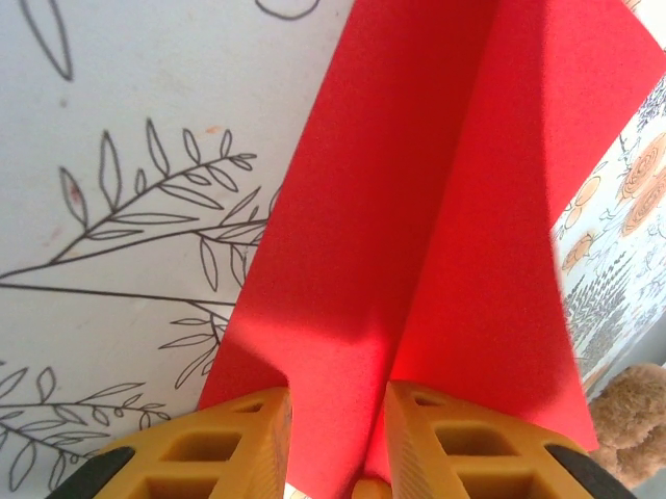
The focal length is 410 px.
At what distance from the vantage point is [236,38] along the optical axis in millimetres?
46

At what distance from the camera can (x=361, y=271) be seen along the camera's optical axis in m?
0.083

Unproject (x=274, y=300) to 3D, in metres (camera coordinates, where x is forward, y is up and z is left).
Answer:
(0.073, -0.009, 0.010)

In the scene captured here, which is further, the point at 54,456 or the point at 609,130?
the point at 609,130

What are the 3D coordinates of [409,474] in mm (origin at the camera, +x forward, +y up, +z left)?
(68, -38, -14)

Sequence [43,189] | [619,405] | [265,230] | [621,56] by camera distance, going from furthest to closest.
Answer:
[619,405] > [621,56] > [265,230] > [43,189]

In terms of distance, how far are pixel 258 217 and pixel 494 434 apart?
5.3cm

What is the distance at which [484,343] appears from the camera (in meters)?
0.086

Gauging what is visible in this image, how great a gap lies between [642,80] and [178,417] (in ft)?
0.456

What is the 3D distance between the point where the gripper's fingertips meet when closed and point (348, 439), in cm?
3.6

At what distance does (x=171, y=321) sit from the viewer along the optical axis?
6.3 centimetres

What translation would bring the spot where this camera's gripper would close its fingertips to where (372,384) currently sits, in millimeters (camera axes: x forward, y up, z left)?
(17, -1, -10)

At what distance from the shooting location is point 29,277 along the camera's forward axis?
47 mm

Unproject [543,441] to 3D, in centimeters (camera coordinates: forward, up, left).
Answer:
(6.3, -3.0, -3.4)

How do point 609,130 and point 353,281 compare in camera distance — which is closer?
point 353,281

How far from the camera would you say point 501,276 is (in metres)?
0.083

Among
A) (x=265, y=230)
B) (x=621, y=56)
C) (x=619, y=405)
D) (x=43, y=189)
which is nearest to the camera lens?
(x=43, y=189)

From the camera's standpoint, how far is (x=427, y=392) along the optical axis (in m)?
0.083

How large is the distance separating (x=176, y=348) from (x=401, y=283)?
49 mm

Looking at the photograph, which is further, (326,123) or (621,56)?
(621,56)

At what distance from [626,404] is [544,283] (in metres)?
0.503

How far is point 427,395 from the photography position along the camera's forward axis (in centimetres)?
8.2

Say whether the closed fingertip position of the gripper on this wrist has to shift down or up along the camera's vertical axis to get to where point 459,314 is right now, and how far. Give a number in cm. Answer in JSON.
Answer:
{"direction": "up", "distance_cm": 2.1}

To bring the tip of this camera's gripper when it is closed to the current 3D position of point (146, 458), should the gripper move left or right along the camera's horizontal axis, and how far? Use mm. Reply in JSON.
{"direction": "left", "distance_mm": 29}

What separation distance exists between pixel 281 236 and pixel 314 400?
0.051 m

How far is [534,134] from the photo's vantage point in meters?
0.081

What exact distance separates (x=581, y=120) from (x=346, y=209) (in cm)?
7.4
